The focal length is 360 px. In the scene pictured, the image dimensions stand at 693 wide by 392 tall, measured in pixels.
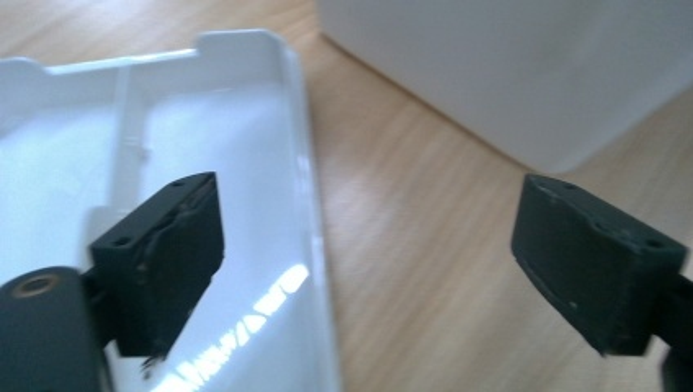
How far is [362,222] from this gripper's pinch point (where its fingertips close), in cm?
5.5

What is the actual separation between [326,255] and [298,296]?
0.070 feet

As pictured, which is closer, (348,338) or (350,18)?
(348,338)

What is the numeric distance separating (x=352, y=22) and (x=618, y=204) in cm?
15.4

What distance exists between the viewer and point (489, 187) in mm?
170

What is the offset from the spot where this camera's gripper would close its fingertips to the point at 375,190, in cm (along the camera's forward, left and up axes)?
(6.0, -0.4, 0.5)

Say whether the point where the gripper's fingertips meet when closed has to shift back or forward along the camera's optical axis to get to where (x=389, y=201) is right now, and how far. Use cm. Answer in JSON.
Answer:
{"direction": "forward", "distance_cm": 5.8}

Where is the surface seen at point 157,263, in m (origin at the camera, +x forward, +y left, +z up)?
(0.068, 0.036, -0.013)

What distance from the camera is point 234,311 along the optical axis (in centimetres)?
15.2

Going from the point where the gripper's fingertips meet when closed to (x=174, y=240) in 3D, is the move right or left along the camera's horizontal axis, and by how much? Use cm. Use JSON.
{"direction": "left", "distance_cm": 4.6}

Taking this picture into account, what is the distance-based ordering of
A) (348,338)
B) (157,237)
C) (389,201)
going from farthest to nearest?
(389,201) > (348,338) > (157,237)

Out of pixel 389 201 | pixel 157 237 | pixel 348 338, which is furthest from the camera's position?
pixel 389 201

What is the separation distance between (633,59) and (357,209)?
0.112m

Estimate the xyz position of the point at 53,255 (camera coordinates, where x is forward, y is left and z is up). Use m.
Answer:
(0.163, 0.136, -0.027)

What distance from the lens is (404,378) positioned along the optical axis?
5.55 inches

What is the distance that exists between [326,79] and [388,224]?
0.090 m

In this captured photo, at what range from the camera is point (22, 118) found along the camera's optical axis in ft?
0.632

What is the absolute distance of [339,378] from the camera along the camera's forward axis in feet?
0.463

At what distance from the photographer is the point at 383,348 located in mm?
145

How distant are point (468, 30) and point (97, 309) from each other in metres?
0.138

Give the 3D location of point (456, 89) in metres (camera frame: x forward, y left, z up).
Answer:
(0.158, -0.049, 0.048)

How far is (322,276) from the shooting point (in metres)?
0.157

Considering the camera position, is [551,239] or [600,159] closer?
[551,239]

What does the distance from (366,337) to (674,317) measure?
10.5cm

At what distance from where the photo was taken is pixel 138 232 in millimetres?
67

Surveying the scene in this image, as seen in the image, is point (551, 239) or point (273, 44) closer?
point (551, 239)

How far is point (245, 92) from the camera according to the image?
196 millimetres
